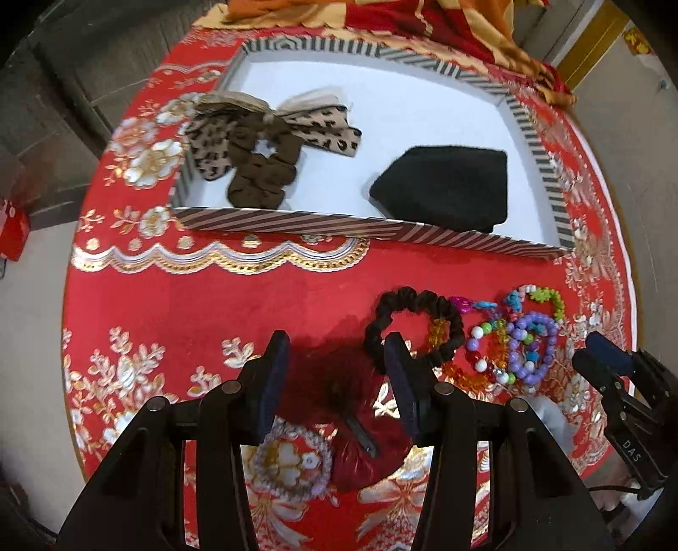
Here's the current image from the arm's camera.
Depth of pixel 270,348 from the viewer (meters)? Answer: Roughly 0.103 m.
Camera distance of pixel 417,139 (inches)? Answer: Roughly 8.2 in.
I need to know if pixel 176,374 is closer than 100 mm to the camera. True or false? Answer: False.
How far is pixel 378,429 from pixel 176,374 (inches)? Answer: Roughly 5.6 in.
